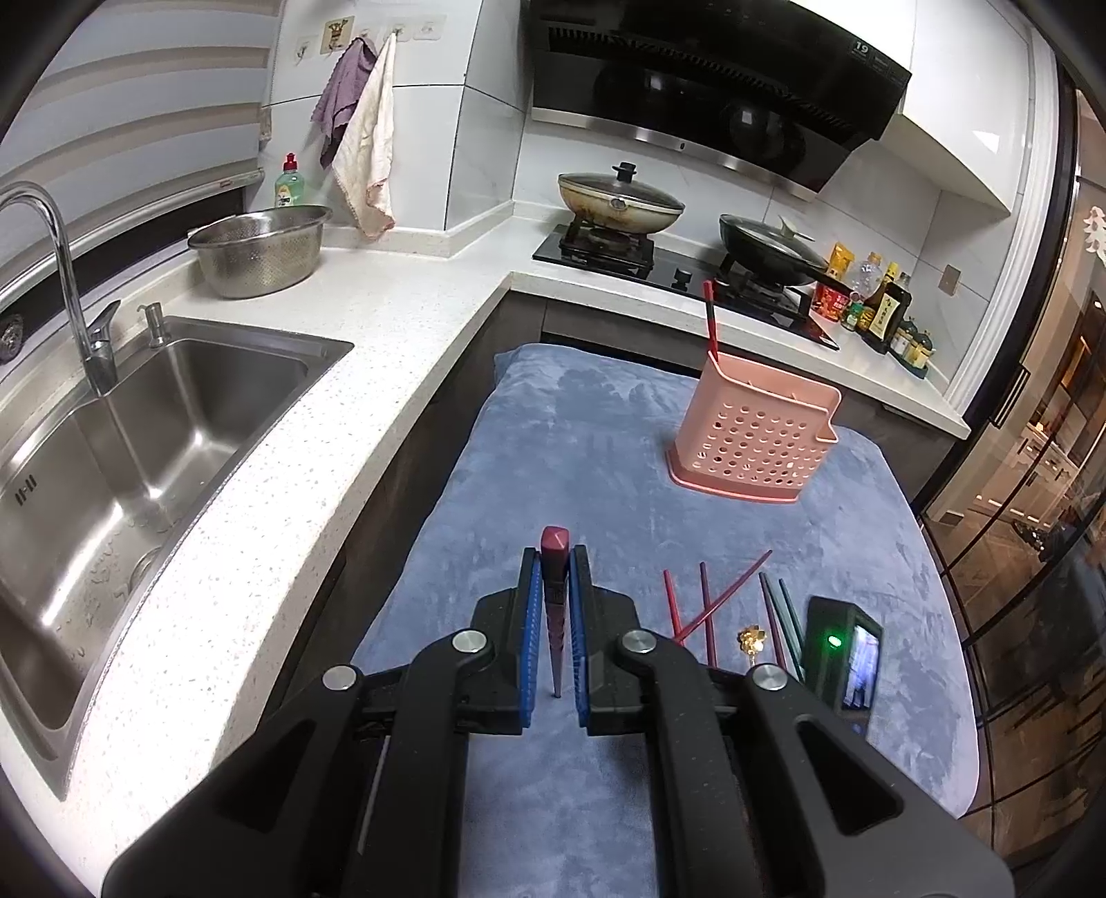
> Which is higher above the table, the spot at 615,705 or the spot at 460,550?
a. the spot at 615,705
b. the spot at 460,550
a
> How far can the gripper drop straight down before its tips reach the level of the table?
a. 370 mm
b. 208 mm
b
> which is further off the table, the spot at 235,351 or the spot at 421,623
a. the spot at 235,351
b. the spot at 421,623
a
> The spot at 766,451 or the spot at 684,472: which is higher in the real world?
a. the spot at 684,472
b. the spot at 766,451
b
